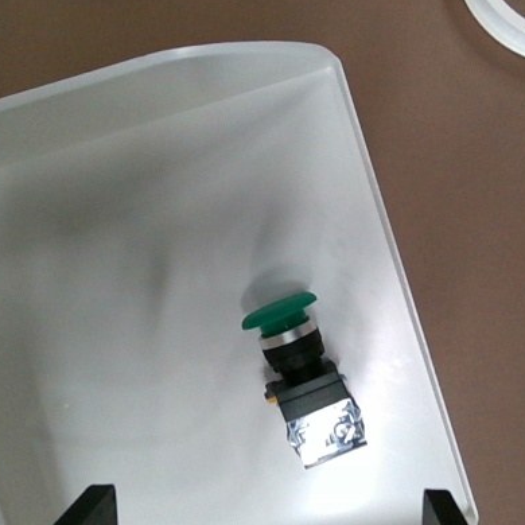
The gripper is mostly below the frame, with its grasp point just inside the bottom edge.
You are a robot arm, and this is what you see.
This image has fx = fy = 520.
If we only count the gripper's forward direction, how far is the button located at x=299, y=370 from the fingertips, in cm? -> 9.0 cm
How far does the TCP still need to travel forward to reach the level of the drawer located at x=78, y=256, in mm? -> 117 mm
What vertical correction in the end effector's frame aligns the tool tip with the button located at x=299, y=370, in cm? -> up 2.1 cm
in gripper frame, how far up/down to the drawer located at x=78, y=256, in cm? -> up 7.6 cm
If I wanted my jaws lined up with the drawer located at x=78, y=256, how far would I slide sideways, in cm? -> left 10.8 cm
